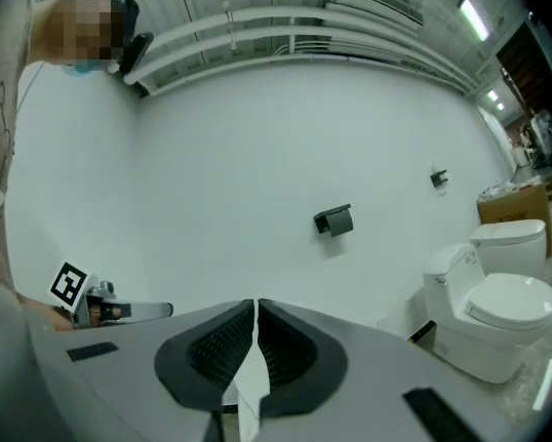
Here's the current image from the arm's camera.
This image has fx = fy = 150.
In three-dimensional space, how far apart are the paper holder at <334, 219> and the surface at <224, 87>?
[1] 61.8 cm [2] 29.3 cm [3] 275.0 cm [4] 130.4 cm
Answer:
[4] 130.4 cm
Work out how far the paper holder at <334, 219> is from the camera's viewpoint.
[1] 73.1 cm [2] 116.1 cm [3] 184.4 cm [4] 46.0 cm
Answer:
[1] 73.1 cm
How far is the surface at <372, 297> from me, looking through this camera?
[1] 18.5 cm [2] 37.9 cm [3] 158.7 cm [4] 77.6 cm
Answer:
[4] 77.6 cm
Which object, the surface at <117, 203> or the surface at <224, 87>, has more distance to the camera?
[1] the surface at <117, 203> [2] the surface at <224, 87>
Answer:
[2] the surface at <224, 87>
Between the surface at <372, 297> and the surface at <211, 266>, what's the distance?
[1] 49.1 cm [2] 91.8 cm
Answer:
[2] 91.8 cm
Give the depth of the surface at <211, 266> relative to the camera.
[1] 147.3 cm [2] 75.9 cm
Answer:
[2] 75.9 cm
